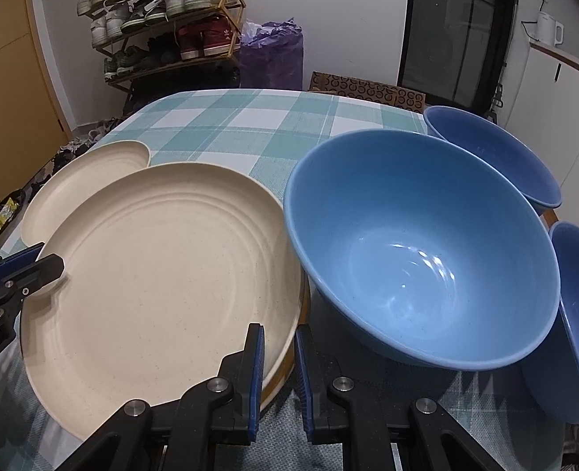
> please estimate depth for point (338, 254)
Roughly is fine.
roughly 7 inches
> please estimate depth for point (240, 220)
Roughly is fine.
roughly 7 inches
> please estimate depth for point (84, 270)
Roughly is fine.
roughly 6 inches
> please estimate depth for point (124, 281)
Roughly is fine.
roughly 6 inches
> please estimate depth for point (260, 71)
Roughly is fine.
roughly 32 inches
